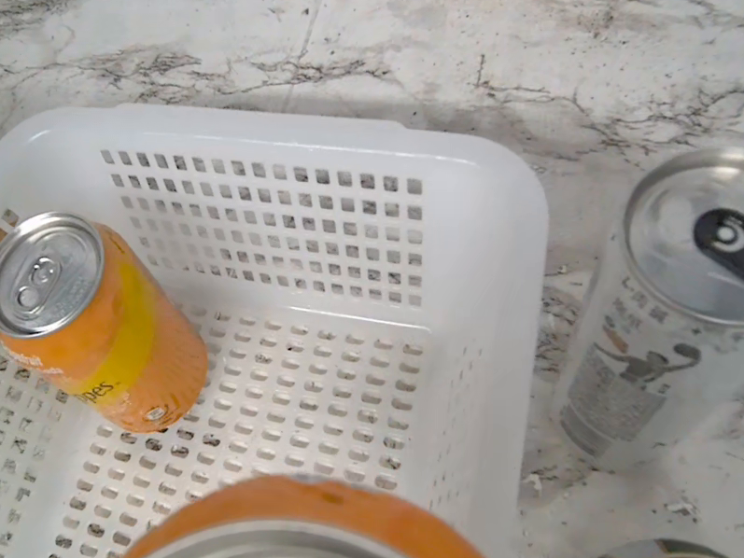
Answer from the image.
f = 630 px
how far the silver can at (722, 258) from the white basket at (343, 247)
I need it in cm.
16.6 cm.
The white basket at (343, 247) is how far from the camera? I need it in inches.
12.1 in.
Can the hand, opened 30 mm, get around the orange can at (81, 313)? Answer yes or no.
No.
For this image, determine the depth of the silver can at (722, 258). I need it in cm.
17.2 cm.
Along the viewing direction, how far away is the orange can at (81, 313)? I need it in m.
0.240 m.
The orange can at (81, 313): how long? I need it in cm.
11.5 cm.
